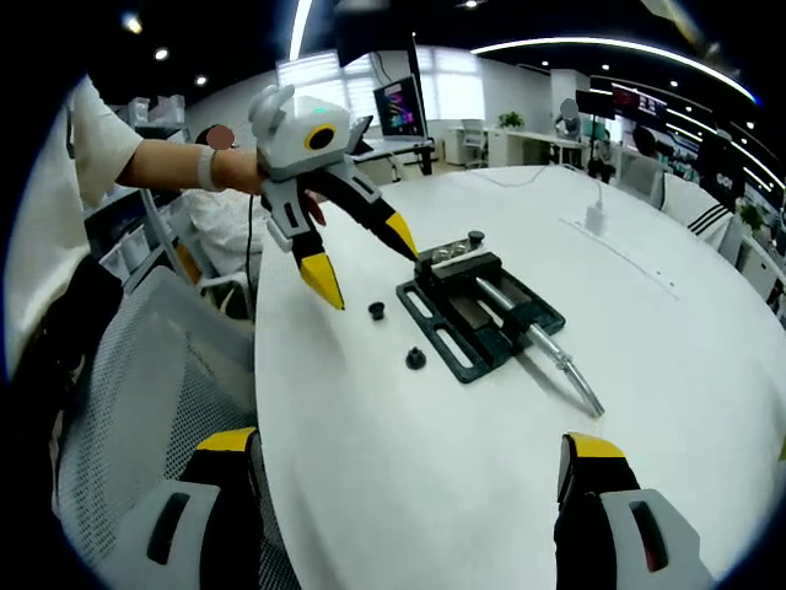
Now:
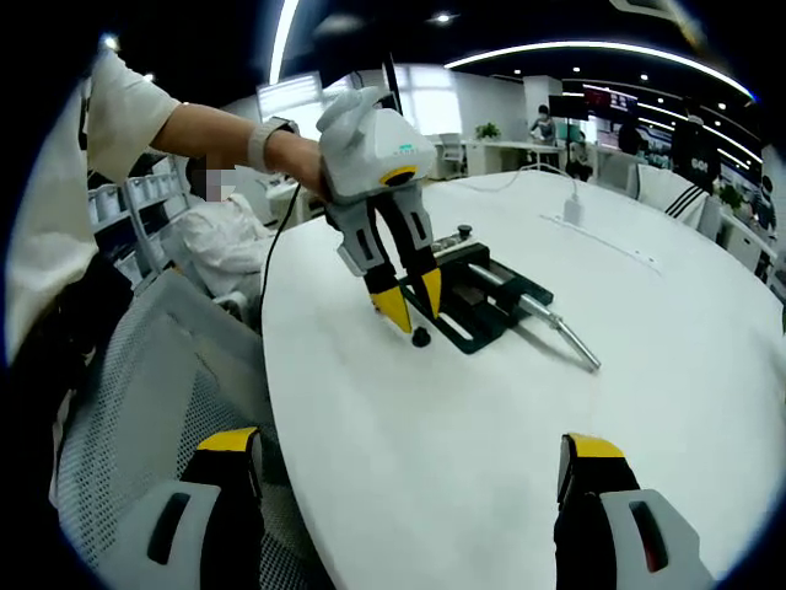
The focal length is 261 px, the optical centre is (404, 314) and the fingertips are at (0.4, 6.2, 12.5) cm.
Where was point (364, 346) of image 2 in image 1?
[355, 360]
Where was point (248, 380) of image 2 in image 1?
[239, 381]
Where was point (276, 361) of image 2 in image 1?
[268, 366]
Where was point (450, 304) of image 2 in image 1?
[450, 320]
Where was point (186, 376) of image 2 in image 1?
[175, 379]
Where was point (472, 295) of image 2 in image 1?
[476, 315]
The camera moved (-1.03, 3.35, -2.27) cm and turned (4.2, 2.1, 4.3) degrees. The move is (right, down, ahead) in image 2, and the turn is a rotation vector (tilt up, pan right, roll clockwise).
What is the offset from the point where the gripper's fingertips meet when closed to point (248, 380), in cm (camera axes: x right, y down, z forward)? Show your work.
Same point in image 1: (239, 381)
Lens distortion: too large to triangulate
Estimated depth ≈ 26.0 cm
Right of the camera ≈ -18.3 cm
Down from the camera ≈ 7.7 cm
Offset = (right, down, depth) - fingertips = (-18.3, 7.7, 26.0) - (0.4, 6.2, 12.5) = (-18.7, 1.5, 13.5) cm
Between the fingers? no
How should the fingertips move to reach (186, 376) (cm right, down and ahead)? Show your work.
Same point in image 1: (175, 379)
Lens distortion: too large to triangulate
Estimated depth ≈ 18.7 cm
Right of the camera ≈ -21.8 cm
Down from the camera ≈ 6.2 cm
Offset = (right, down, depth) - fingertips = (-21.8, 6.2, 18.7) - (0.4, 6.2, 12.5) = (-22.2, 0.0, 6.2) cm
Between the fingers? no
